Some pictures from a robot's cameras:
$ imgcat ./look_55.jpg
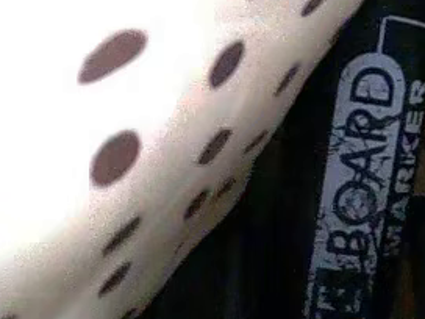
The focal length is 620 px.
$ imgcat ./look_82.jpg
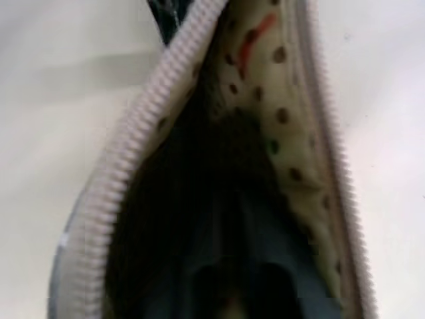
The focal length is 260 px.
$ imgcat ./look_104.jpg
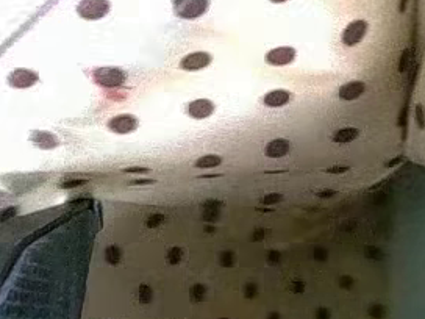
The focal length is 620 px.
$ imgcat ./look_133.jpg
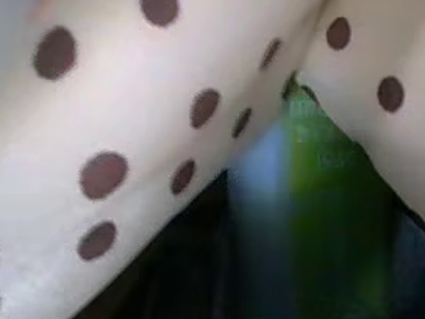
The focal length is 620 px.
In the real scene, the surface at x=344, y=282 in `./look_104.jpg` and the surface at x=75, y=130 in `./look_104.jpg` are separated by 7 cm, point to point.
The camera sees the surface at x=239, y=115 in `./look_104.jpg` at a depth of 8 cm.
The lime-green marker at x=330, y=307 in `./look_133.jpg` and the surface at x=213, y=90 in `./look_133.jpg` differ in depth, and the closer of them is the surface at x=213, y=90 in `./look_133.jpg`.
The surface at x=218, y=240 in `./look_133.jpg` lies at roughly 8 cm from the camera.
